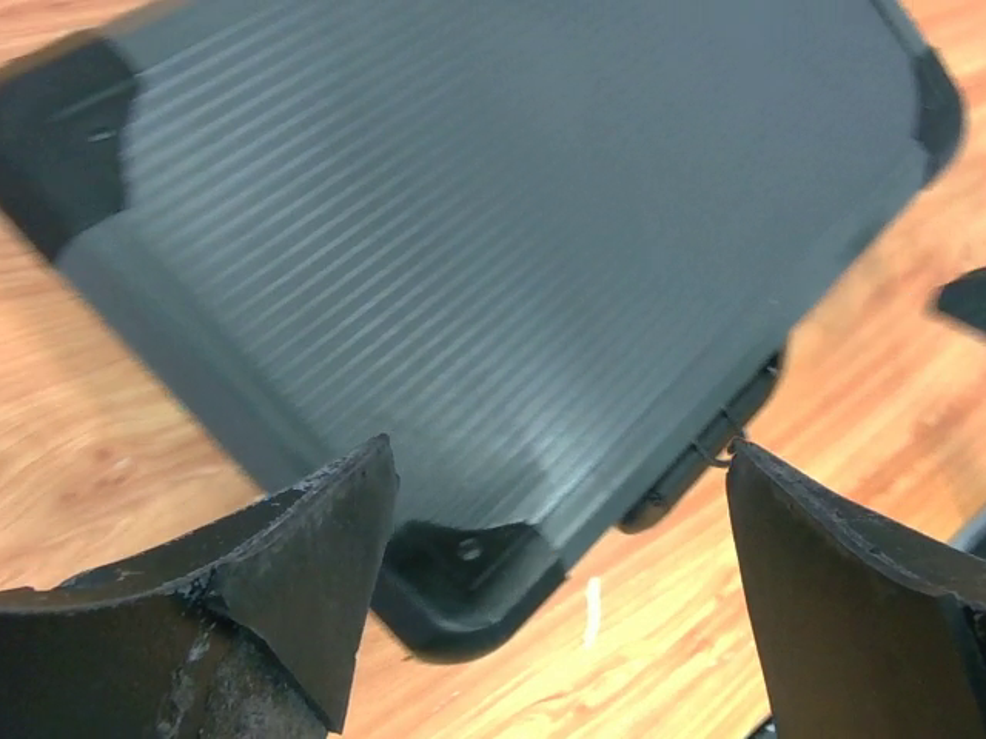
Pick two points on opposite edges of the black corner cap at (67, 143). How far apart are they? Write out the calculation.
Real size: about 4.6 cm
Edges: (9, 64), (116, 211)
Size in the image = sqrt((116 - 9)^2 + (211 - 64)^2) = 182 px
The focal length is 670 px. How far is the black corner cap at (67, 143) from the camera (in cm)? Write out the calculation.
Depth = focal length * real size / size in the image = 670 * 4.6 / 182 = 16.9 cm
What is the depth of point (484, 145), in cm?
21.5
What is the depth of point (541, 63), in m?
0.226
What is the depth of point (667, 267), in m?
0.235
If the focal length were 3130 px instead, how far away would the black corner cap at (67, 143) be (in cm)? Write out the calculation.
Depth = focal length * real size / size in the image = 3130 * 4.6 / 182 = 79.1 cm
